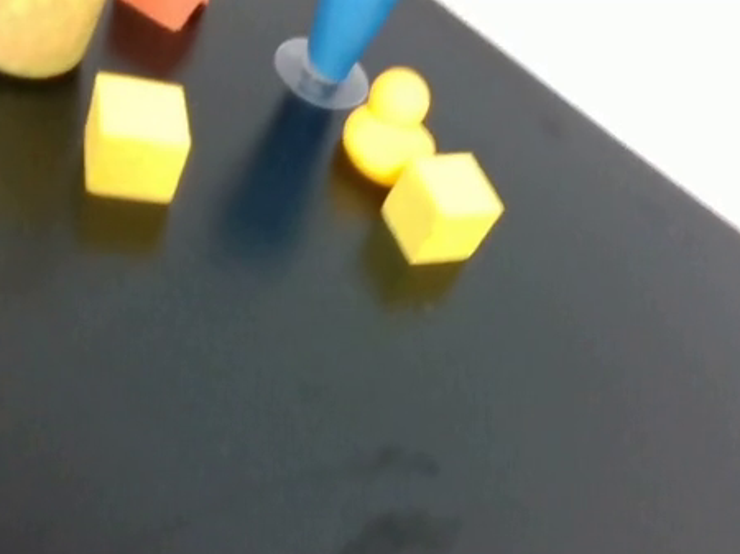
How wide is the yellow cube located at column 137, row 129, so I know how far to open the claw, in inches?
1.7 inches wide.
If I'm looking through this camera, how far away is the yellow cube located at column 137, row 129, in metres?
0.406 metres, roughly.
